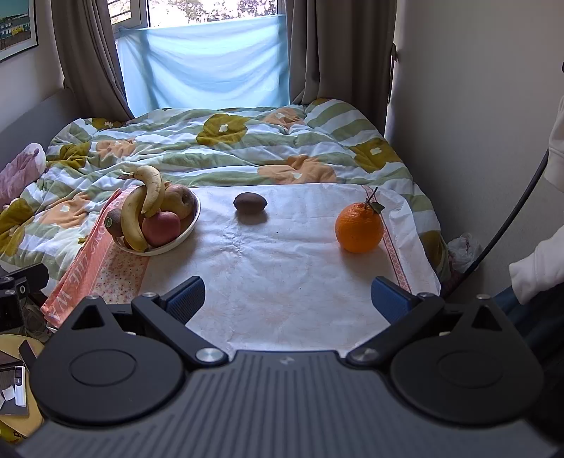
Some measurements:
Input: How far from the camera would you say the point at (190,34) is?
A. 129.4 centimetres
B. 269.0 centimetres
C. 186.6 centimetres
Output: A.
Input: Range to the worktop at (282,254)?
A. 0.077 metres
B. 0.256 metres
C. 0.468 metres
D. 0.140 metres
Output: C.
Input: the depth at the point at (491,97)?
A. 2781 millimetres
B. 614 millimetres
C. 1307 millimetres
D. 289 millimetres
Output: B.
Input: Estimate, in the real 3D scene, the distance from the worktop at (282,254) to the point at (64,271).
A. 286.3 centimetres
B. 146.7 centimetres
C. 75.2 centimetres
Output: C.
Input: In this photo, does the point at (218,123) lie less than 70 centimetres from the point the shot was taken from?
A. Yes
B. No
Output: B.
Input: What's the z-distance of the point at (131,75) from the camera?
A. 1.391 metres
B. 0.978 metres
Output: A.
